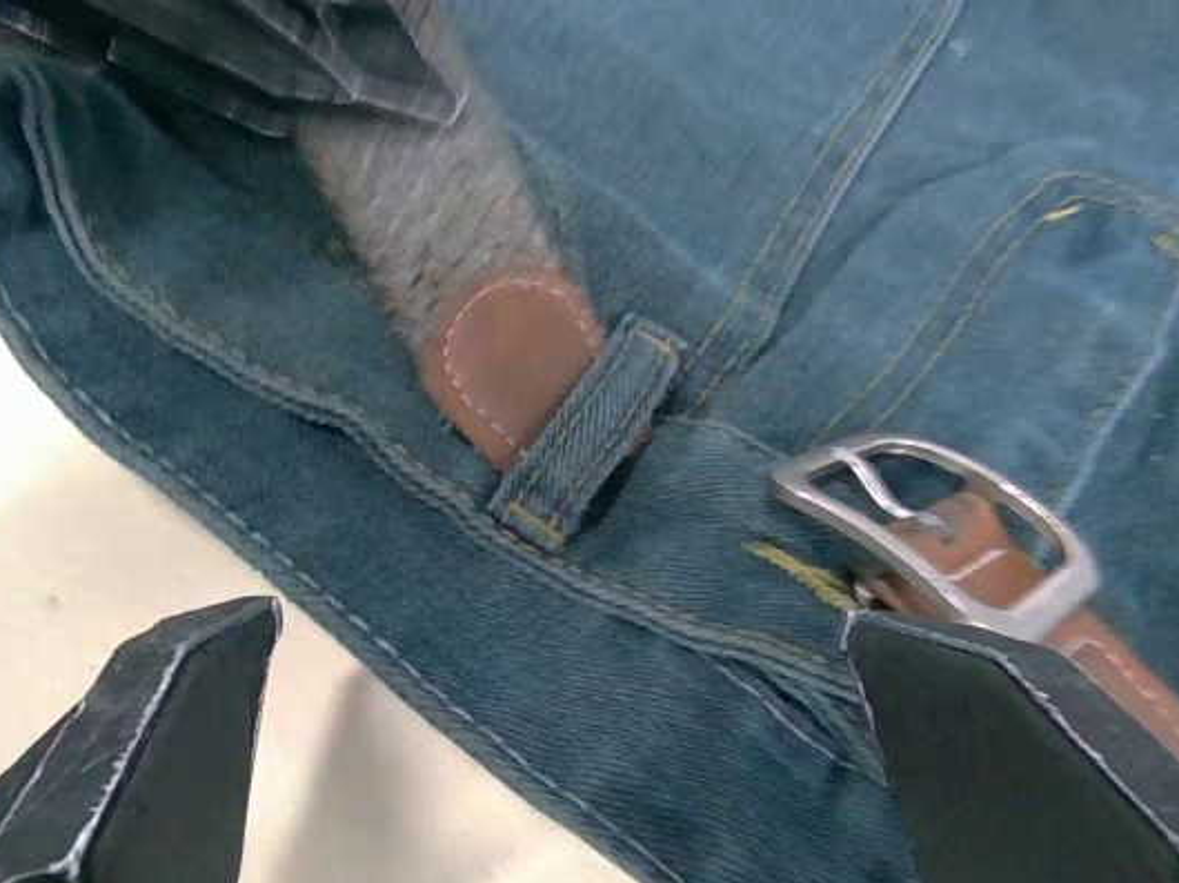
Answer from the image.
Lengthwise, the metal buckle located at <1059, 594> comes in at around 38 millimeters.
